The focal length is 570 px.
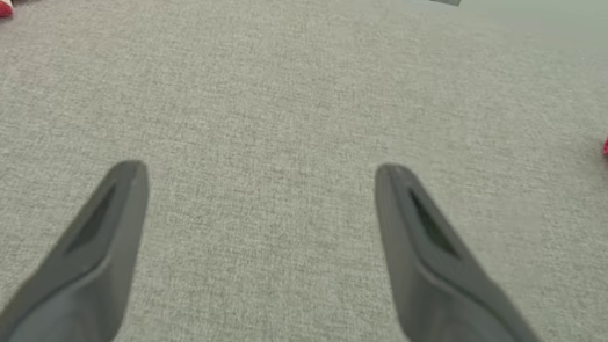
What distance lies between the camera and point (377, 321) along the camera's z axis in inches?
8.52

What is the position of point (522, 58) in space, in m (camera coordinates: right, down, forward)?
(0.152, -0.080, 0.411)

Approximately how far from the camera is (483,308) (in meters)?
0.076

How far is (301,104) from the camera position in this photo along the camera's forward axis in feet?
0.990

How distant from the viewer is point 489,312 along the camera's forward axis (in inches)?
2.99

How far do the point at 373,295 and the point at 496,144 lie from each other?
13.1 centimetres

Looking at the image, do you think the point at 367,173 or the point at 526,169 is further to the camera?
the point at 526,169

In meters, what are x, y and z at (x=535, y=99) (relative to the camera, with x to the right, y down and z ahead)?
(0.141, -0.045, 0.362)

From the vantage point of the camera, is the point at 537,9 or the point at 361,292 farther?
the point at 537,9

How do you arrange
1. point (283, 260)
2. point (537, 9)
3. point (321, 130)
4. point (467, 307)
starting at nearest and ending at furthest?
point (467, 307), point (283, 260), point (321, 130), point (537, 9)

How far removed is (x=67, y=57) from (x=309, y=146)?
13.9 centimetres

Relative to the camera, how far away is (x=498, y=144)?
313 mm

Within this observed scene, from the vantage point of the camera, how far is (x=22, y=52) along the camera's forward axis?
28.7 centimetres

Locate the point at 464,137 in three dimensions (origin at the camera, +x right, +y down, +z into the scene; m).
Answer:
(0.085, -0.018, 0.311)

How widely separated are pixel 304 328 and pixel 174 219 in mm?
67

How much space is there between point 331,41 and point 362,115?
0.080 metres

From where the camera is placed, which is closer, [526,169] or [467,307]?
[467,307]

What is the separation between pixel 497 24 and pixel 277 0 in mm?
185

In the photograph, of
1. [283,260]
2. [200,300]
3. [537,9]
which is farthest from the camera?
[537,9]

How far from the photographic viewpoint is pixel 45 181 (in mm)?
225

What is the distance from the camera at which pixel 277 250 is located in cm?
22.8

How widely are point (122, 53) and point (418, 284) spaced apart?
0.262 meters

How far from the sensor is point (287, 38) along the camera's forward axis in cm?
35.5
